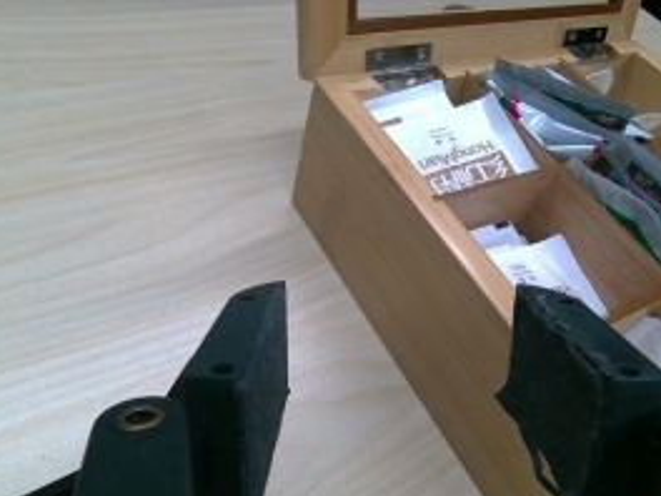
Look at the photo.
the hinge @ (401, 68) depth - 254 millimetres
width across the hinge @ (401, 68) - 20 millimetres
